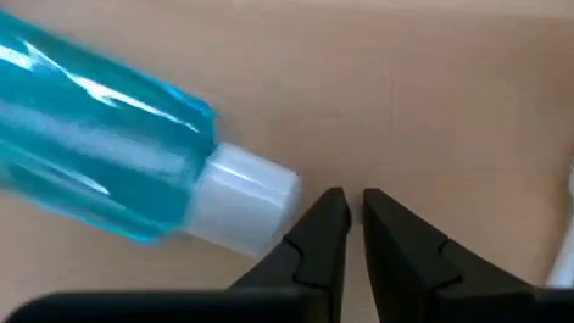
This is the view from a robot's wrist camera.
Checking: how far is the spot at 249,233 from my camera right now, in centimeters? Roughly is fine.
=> From the lens, the spot at 249,233 is about 10 cm away.
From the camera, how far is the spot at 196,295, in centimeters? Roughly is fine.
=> The spot at 196,295 has a depth from the camera of 4 cm.
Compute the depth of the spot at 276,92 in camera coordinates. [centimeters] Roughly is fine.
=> Along the camera's viewing axis, the spot at 276,92 is 10 cm out.
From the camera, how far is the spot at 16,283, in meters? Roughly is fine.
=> Along the camera's viewing axis, the spot at 16,283 is 0.11 m out.
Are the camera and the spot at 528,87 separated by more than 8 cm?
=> Yes
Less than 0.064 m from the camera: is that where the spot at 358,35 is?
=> No
